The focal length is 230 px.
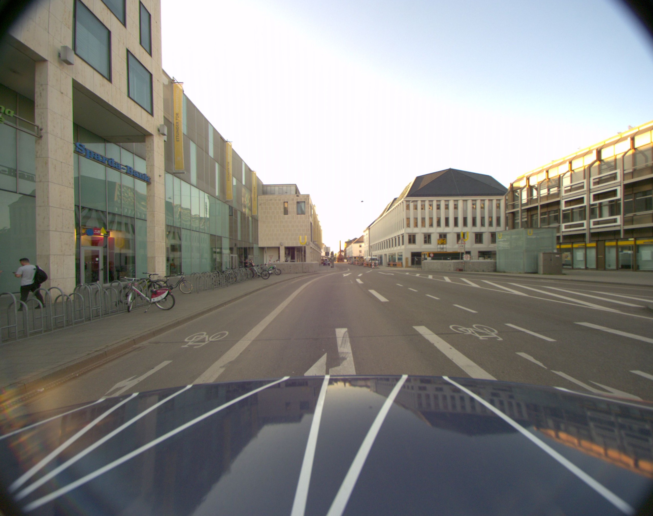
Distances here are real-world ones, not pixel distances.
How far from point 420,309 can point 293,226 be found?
126 feet

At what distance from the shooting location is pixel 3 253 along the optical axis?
967cm

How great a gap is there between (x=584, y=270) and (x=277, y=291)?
107 feet

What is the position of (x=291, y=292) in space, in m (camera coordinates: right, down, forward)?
(-1.85, 1.62, 11.65)

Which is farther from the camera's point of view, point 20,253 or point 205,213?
point 205,213

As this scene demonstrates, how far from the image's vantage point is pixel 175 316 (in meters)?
6.77

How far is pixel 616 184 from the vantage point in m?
20.9

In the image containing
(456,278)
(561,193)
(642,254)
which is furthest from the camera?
(561,193)

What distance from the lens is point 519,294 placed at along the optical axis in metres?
9.01

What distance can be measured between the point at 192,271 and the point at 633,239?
135ft

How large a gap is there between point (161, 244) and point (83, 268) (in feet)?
12.7

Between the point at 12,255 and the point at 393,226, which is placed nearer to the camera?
the point at 12,255

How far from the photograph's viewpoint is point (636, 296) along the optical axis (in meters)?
8.87

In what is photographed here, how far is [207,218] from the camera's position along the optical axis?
2563 centimetres

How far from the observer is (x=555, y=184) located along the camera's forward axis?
27379 millimetres

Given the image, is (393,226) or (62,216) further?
(393,226)

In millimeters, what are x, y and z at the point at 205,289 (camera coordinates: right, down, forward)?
(-7383, 1734, 13858)

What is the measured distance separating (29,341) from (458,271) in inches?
1061

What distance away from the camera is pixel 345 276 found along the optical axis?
21.2 meters

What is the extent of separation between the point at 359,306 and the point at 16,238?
1517 cm

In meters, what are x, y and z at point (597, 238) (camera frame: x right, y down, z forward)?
(27.36, -2.19, 23.28)

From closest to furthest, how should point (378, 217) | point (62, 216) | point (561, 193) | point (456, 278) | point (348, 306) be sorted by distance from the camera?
point (348, 306)
point (62, 216)
point (456, 278)
point (561, 193)
point (378, 217)

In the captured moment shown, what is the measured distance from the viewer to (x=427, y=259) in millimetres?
36785
